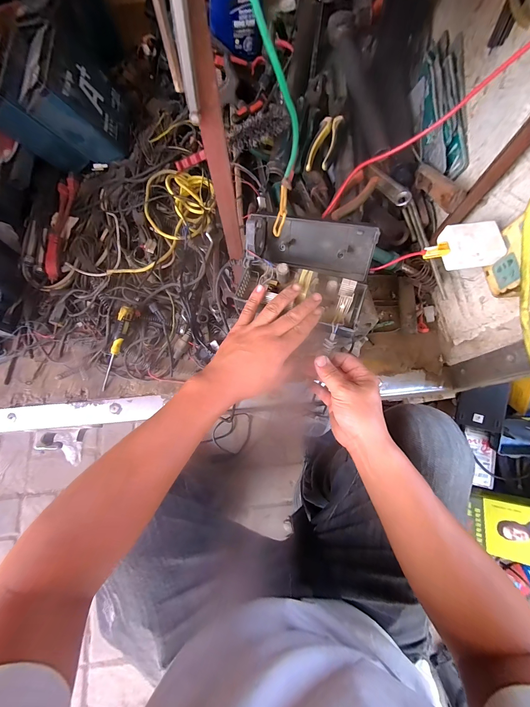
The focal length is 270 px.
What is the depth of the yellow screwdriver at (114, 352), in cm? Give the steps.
Edge pixels: (132, 308), (102, 391)
True size across the view ≈ 17.1 cm
Size in pixels = sqrt((132 - 102)^2 + (391 - 308)^2) = 88 px
Distance from the camera = focal length * true size / size in pixels = 270 * 17.1 / 88 = 52.5 cm
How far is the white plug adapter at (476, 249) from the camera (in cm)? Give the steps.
Edge pixels: (437, 243), (502, 236)
True size across the view ≈ 8.5 cm
Size in pixels = sqrt((502 - 437)^2 + (243 - 236)^2) = 65 px
Distance from the camera = focal length * true size / size in pixels = 270 * 8.5 / 65 = 35.3 cm
